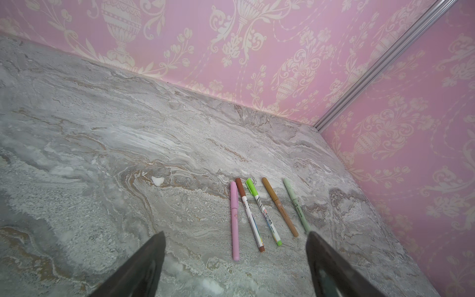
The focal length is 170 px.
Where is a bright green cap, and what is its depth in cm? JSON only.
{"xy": [249, 184], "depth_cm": 38.5}
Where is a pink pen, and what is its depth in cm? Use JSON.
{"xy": [233, 184], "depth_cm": 36.1}
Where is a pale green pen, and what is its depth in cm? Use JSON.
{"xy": [286, 180], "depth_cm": 45.6}
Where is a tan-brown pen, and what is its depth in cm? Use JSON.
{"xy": [269, 189], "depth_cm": 40.2}
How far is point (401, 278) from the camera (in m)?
0.430
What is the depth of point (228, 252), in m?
0.277
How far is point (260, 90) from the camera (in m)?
0.646
